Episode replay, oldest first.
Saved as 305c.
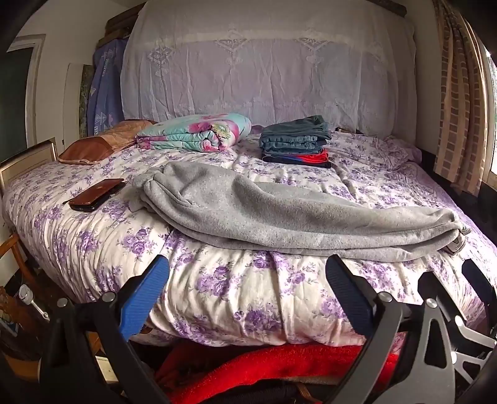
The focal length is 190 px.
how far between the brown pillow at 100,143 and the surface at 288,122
approximately 31.7 inches

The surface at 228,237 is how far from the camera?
approximately 9.6 inches

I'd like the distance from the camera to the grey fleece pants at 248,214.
approximately 11.5 inches

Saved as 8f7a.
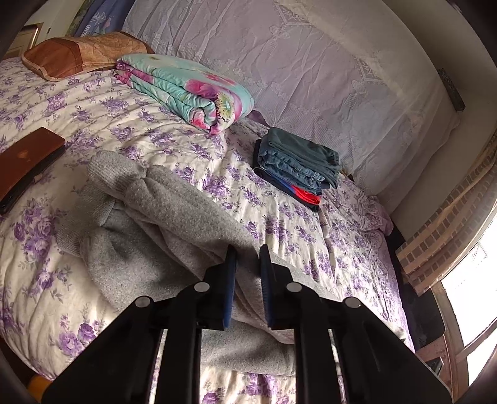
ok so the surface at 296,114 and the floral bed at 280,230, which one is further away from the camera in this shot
the surface at 296,114

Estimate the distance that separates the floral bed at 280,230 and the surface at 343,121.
approximately 26.7 inches

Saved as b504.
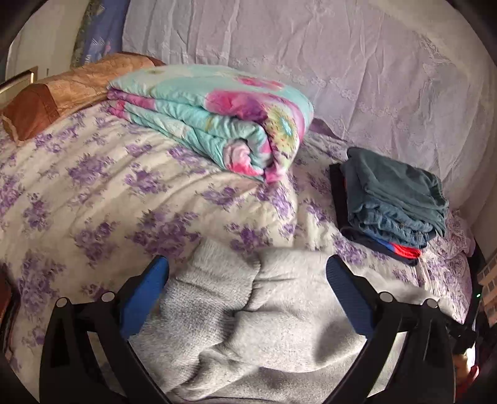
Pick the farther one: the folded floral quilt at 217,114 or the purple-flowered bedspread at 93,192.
the folded floral quilt

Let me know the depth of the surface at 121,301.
approximately 2.4 inches

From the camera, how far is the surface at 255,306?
approximately 5.5 inches

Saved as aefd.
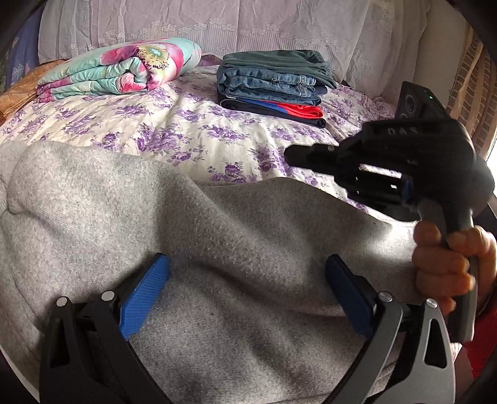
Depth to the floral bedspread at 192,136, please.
approximately 9.3 inches

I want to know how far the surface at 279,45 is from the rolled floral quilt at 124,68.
approximately 22.4 inches

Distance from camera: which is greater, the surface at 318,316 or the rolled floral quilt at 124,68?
the rolled floral quilt at 124,68

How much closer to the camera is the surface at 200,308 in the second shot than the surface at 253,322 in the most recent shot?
0.9 inches

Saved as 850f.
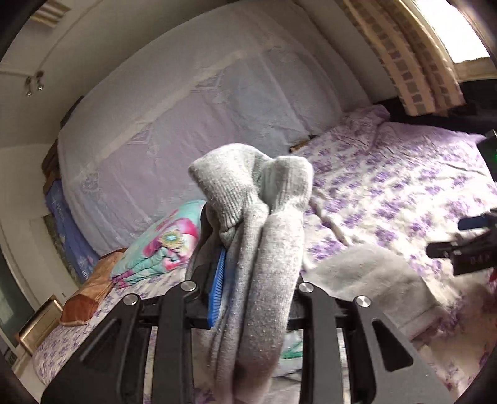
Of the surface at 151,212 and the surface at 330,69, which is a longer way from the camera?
the surface at 151,212

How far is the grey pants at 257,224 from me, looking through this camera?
approximately 3.8 inches

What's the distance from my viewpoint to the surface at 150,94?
approximately 32.4 inches

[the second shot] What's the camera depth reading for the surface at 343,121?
approximately 29.7 inches

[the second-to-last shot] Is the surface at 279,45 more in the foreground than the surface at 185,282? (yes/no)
no

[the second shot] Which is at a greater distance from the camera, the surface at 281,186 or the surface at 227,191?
the surface at 281,186

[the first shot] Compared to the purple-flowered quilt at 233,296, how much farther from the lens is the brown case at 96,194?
approximately 4.9 inches

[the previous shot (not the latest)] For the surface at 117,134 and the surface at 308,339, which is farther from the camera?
the surface at 117,134

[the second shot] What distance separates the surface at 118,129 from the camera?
approximately 11.1 inches

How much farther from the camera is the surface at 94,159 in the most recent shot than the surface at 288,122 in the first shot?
5.7 inches

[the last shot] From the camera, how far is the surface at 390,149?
approximately 20.4 inches

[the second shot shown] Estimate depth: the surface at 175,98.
approximately 17.6 inches

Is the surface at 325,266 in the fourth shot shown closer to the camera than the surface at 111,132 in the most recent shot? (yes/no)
yes

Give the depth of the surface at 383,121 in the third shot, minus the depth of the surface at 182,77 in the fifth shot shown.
-12.7 inches

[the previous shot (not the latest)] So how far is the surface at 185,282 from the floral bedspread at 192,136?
approximately 7.7 inches

